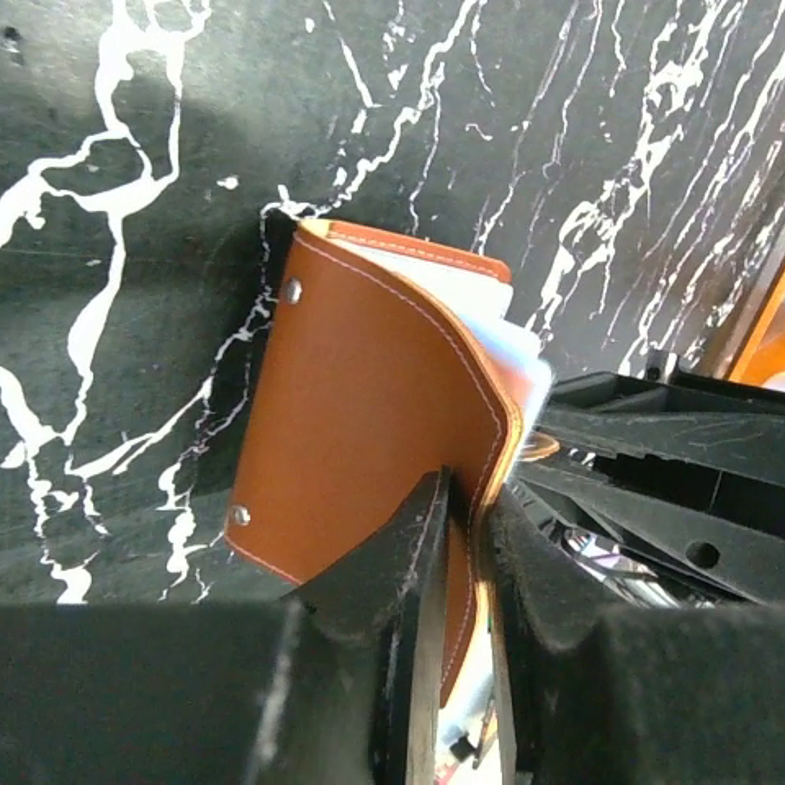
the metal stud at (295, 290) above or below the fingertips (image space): above
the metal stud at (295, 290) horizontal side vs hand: left
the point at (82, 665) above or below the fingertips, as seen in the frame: below
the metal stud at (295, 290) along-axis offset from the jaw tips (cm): 4.0
